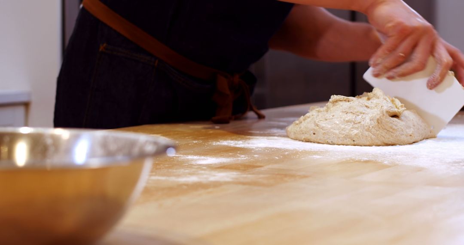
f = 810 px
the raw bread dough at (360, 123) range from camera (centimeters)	151.3
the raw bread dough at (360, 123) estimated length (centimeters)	26.0
